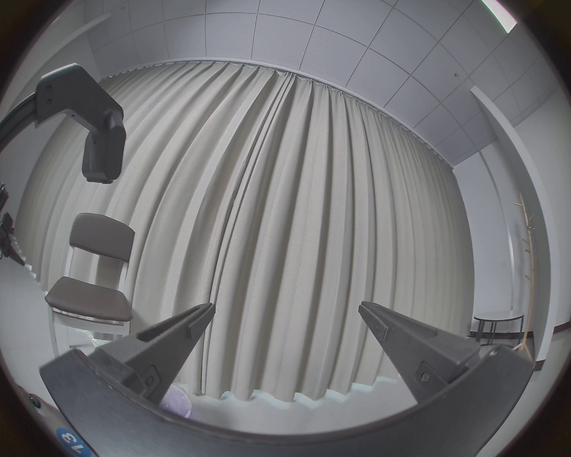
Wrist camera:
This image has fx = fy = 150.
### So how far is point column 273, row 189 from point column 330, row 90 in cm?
152.4 cm

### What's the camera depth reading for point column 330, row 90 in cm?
133.7 cm

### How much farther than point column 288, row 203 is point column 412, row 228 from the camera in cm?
15.0 cm

